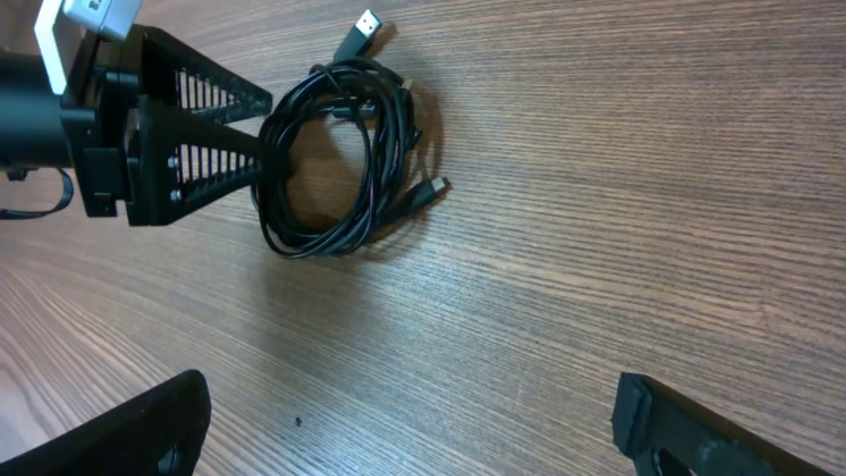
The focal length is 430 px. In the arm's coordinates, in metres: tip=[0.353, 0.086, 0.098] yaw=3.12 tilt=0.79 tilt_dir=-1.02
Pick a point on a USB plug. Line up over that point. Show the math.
USB plug: pixel (357, 41)
Going straight down, the gripper lands at: (538, 362)
Error right in the image ≈ -0.101 m
Error up in the image ≈ 0.189 m
Image right, in the arm's axes = (cos(yaw), sin(yaw)) = (cos(3.12), sin(3.12)) = (-1.000, 0.022)
Image up, in the arm's axes = (-sin(yaw), cos(yaw)) = (-0.022, -1.000)
Move = error right · image right + error up · image up = -0.101 · (-1.000, 0.022) + 0.189 · (-0.022, -1.000) = (0.097, -0.191) m
Target = tip + move = (0.353, 0.086) + (0.097, -0.191) = (0.450, -0.105) m
Length of the move = √(0.097² + (-0.191)²) = 0.214 m
Lined up before the move (within 0.02 m)? 0.214 ≥ 0.02, so no
